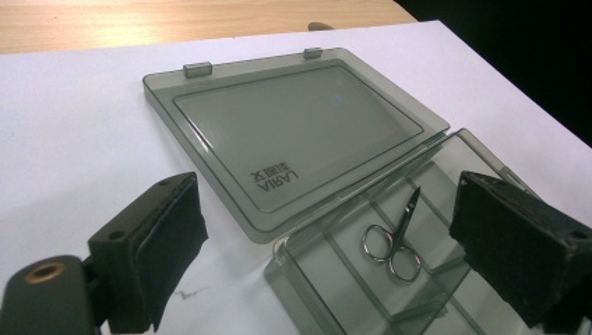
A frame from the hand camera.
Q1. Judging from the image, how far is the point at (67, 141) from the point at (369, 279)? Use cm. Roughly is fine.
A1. 19 cm

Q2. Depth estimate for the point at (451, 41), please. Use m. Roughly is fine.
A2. Its depth is about 0.46 m.

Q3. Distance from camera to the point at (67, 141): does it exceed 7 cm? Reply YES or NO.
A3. YES.

